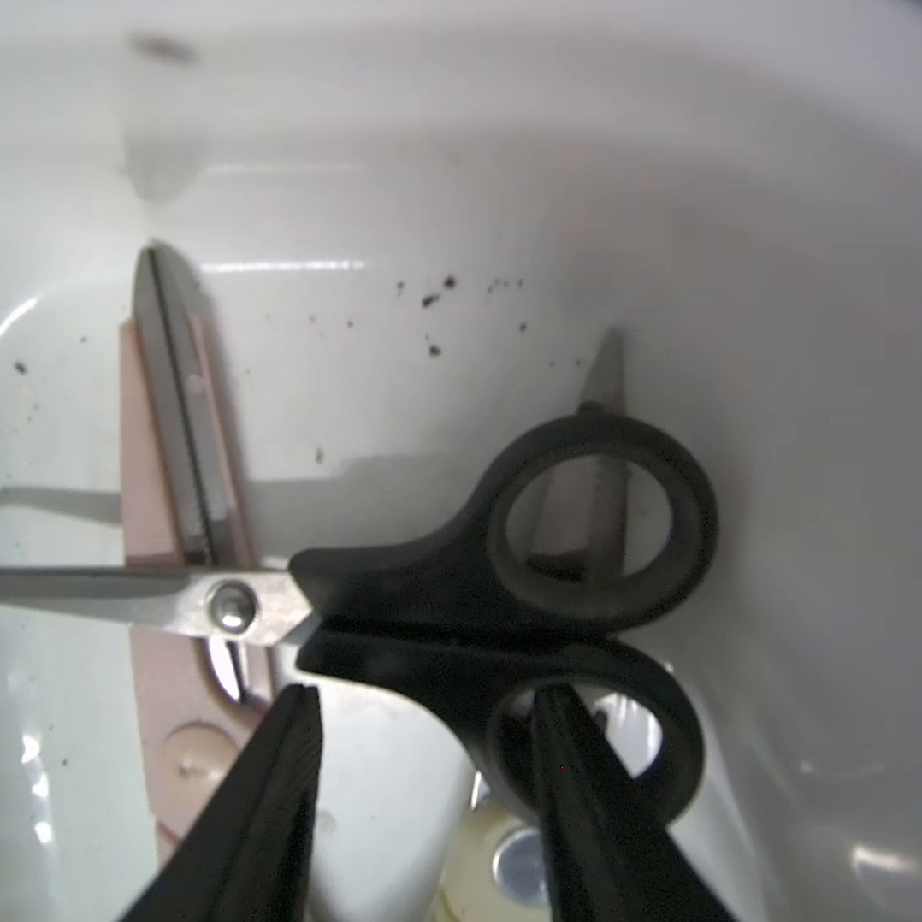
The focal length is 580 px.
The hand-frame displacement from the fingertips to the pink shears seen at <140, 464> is 1.9 in left, 1.4 in up and 0.8 in forward.
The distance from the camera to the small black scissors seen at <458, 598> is 3.3 in.
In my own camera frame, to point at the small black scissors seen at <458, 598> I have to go up.
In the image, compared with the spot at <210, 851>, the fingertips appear higher.
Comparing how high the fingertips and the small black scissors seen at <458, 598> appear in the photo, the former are lower.
